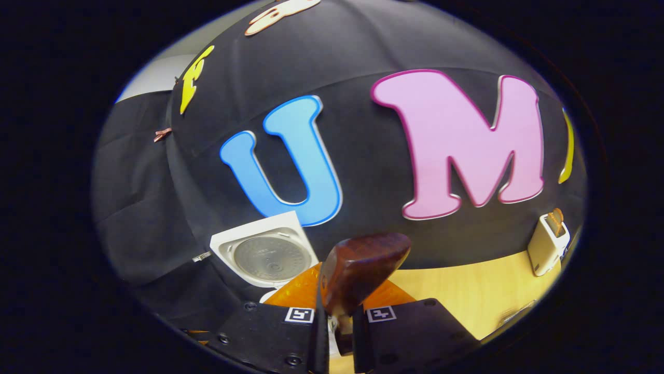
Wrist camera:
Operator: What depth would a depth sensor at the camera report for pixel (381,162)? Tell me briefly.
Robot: The camera is separated from pixel (381,162) by 10 inches.
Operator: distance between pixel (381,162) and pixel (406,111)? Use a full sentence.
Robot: In the real scene, pixel (381,162) and pixel (406,111) are separated by 4 inches, point to point.
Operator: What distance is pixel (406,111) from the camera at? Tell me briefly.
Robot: The image puts pixel (406,111) at a depth of 8 inches.
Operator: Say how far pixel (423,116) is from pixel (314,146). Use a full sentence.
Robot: Measured in 3D, the distance from pixel (423,116) to pixel (314,146) is 8 inches.
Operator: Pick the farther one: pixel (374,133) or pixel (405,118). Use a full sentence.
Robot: Of pixel (374,133) and pixel (405,118), the one sitting further away is pixel (374,133).
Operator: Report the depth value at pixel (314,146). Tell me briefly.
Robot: The scene depth at pixel (314,146) is 11 inches.
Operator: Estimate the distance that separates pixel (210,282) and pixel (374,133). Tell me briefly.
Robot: The distance of pixel (210,282) from pixel (374,133) is about 35 inches.
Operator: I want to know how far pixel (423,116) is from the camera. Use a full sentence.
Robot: In this image, the depth of pixel (423,116) is roughly 7 inches.
